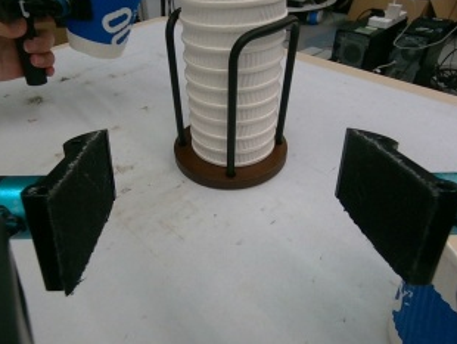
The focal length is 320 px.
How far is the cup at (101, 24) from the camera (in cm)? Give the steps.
True size ≈ 6.2 cm
Edge pixels: (67, 24), (131, 24)
Size in the image = 131 - 67 = 64 px
Distance = focal length * true size / size in the image = 320 * 6.2 / 64 = 31.0 cm
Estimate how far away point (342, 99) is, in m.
0.383
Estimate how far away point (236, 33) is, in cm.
20.9
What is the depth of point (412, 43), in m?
1.430
